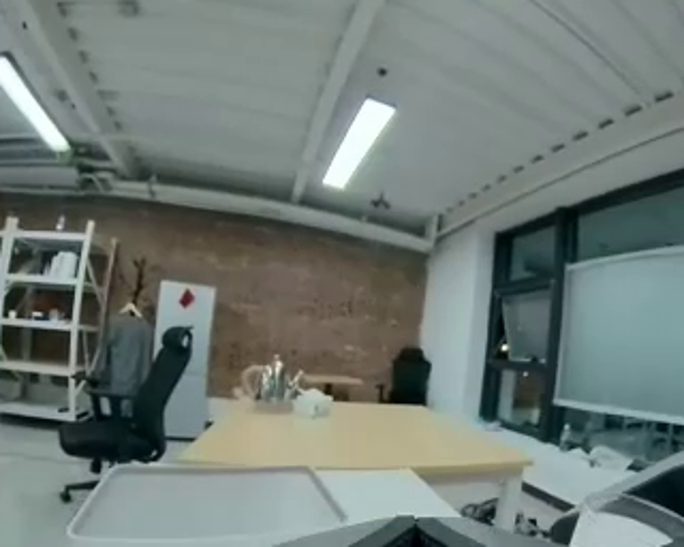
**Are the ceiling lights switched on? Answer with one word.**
Yes

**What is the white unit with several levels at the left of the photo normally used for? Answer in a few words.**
Storing and displaying items

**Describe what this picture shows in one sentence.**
An office-like room with a light wooden table, black swivel chairs, a white shelving unit, a brick wall and dark-framed windows.

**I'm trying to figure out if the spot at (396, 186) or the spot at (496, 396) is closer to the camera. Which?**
spot at (496, 396)

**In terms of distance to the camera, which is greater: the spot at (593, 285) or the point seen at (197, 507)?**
spot at (593, 285)

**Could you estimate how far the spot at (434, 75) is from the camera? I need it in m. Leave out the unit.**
2.02

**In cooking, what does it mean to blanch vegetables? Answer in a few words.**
Boil briefly, then cool quickly

